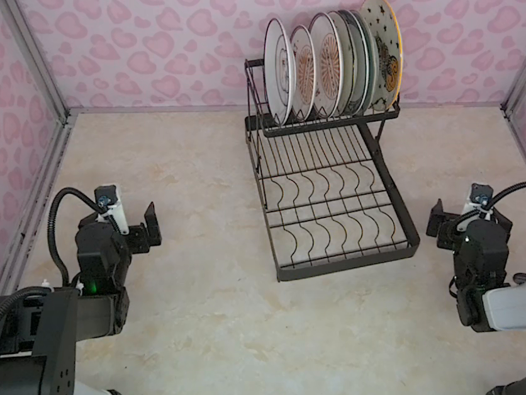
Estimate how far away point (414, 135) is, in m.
1.181
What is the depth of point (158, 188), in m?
1.084
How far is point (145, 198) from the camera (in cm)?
106.8
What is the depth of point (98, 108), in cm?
127.0
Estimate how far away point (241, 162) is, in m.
1.114
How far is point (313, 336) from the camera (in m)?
0.866
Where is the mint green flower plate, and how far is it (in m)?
(362, 96), 0.841 m
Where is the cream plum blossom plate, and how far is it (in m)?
(345, 99), 0.837 m
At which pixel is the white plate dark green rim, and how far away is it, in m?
(360, 96), 0.841 m
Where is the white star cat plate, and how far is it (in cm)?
(390, 68), 86.8 cm
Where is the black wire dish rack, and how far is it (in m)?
(333, 199), 1.027 m
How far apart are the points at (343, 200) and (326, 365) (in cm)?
33.8
